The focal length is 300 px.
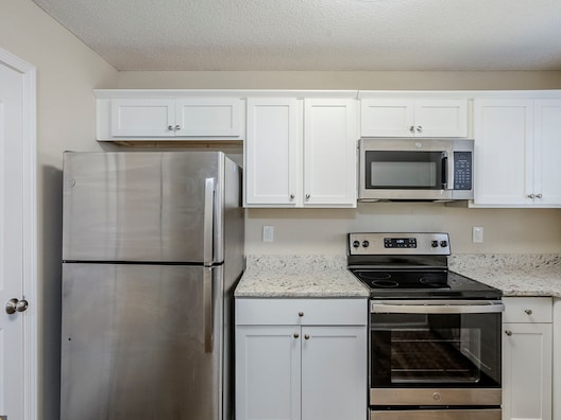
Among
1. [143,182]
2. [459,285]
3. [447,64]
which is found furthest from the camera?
[447,64]

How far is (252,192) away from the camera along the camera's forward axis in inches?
80.3

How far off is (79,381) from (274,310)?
3.53 feet

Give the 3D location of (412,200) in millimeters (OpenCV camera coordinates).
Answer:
(926, -63, 2135)

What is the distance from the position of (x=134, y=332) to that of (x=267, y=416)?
0.92 m

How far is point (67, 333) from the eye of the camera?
1.57 m

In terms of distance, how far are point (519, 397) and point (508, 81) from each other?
220cm

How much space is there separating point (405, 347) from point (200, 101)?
2.00m

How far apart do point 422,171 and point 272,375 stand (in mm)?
1604

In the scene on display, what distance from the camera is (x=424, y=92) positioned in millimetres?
2030

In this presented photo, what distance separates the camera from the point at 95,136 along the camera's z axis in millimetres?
2038

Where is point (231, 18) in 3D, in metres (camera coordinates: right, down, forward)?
(-0.28, -1.07, 1.69)

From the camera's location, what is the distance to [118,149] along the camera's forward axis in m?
2.31

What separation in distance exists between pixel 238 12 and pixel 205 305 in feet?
5.13

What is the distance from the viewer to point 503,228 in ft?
7.78

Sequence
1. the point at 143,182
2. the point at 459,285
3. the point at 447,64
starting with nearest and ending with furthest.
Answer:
1. the point at 143,182
2. the point at 459,285
3. the point at 447,64

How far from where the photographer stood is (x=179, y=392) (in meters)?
1.56

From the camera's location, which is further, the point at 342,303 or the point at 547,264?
the point at 547,264

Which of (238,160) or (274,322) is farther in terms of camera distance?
(238,160)

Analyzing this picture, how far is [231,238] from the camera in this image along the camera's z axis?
1820 mm

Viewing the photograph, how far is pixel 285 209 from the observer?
2385mm

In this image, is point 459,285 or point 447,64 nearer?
point 459,285

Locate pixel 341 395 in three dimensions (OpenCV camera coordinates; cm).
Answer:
(35, 108, 177)
